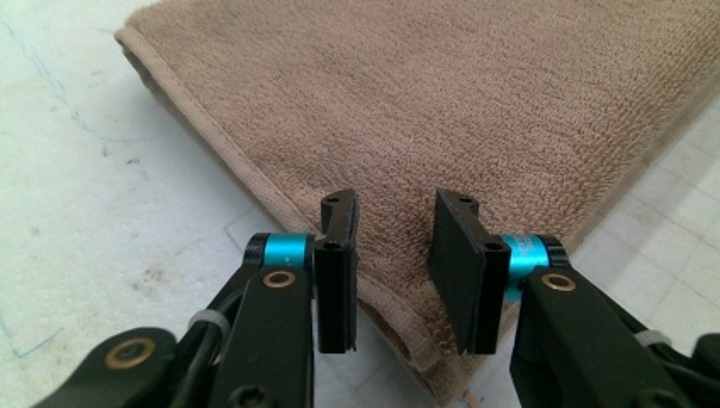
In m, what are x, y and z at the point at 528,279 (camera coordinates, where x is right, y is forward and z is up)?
(0.032, 0.070, -0.014)

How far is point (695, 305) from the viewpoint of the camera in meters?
0.115

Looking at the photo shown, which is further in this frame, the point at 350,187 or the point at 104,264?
the point at 104,264

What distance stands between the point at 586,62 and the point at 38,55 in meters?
0.259

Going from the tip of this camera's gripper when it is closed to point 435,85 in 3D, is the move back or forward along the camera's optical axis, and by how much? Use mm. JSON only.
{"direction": "forward", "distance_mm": 24}

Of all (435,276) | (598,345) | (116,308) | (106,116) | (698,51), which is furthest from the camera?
(106,116)

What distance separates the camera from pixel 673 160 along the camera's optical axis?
0.471 feet

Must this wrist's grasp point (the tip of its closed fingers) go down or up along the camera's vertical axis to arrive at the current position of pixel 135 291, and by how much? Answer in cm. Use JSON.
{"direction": "down", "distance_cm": 2.2}

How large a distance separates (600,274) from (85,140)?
20.8 cm

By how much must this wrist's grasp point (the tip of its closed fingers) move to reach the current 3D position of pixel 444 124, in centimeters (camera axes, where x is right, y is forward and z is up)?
(1.9, 1.0, 3.4)

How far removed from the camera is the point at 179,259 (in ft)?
0.421

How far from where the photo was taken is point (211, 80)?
0.456 feet

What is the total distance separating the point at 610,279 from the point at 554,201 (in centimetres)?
4.3

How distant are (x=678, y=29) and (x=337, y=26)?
0.140 meters

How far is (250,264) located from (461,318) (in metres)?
0.047

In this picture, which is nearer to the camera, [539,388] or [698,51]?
[539,388]

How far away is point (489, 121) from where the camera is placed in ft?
0.407

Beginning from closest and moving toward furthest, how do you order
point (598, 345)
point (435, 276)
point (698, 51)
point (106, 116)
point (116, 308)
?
point (598, 345) → point (435, 276) → point (116, 308) → point (698, 51) → point (106, 116)

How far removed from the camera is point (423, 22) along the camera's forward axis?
16.3 centimetres

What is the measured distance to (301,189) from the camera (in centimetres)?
10.8

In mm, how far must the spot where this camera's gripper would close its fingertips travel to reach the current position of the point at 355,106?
47

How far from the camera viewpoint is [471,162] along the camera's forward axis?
0.112 meters

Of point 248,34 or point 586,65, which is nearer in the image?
point 586,65

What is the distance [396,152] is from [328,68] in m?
0.054

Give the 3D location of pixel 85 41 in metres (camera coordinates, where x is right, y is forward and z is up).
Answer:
(-0.146, 0.194, 0.086)

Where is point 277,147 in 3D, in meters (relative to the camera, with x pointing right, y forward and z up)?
(-0.027, 0.119, 0.018)

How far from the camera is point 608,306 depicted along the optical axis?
0.062 m
